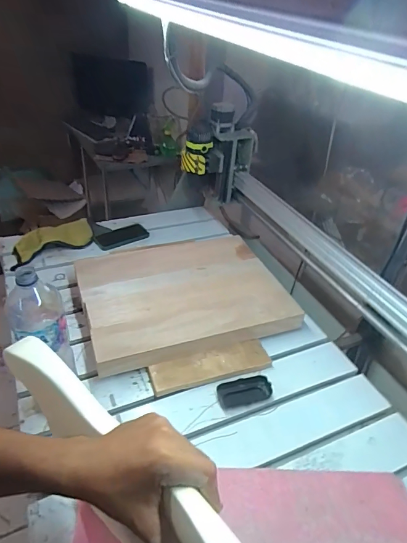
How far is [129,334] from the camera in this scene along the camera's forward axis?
815 millimetres

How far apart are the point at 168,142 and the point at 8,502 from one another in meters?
1.52

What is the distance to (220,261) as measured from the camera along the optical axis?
3.527 ft

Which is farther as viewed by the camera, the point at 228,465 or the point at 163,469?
the point at 228,465

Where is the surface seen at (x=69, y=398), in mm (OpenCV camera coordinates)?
(-159, 151, 468)

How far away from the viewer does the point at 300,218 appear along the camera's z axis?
99.1cm

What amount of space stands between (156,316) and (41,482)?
516 millimetres

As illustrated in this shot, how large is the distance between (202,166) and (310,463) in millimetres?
785

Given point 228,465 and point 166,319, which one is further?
point 166,319

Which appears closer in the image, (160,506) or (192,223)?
(160,506)

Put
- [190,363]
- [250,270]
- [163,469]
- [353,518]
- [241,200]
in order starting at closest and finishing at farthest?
1. [163,469]
2. [353,518]
3. [190,363]
4. [250,270]
5. [241,200]

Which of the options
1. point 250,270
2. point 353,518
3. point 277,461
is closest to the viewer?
point 353,518

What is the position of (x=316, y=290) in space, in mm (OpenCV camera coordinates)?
(362, 61, 1262)

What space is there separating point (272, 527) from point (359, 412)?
296mm

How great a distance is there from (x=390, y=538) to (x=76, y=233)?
3.432ft

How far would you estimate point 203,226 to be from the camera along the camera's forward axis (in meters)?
1.34

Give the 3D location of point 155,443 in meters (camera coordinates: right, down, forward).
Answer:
(-0.042, 0.149, 0.340)

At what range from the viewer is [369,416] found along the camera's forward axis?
2.571ft

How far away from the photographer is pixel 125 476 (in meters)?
0.33

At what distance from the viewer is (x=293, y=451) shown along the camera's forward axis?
2.347 ft

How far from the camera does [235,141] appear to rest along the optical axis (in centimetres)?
111.0

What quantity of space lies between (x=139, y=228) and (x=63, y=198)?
997 millimetres

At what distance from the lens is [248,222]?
137.6 centimetres
